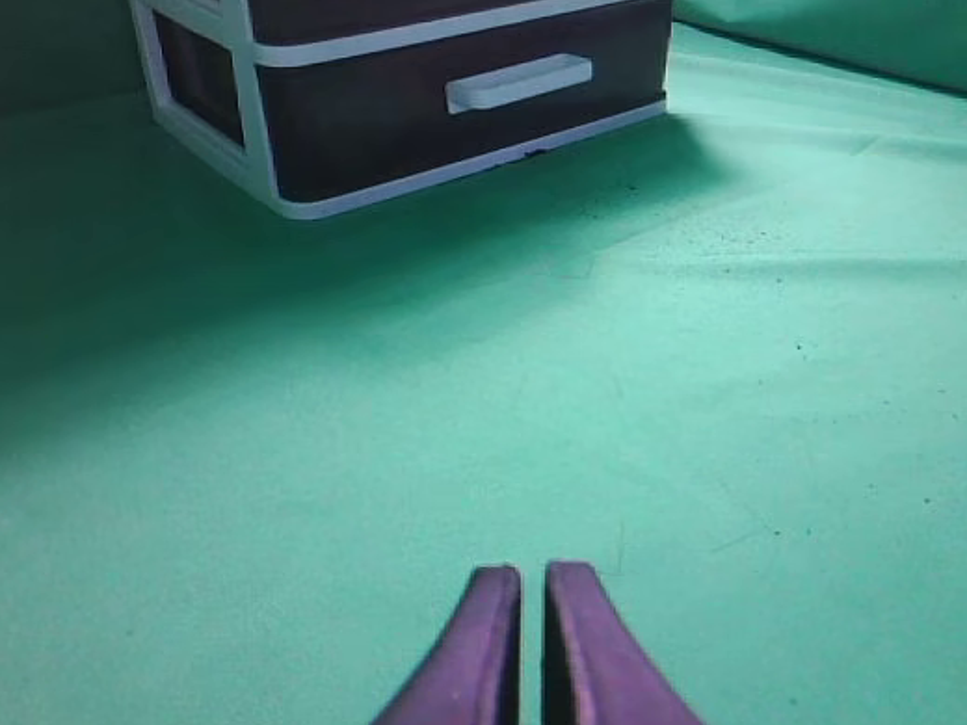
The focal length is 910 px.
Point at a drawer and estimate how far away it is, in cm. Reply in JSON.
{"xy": [365, 121], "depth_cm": 56.8}
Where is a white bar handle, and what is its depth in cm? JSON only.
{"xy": [490, 90], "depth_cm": 58.5}
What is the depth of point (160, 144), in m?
0.66
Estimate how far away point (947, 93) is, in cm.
78.4
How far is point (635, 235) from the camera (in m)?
0.56
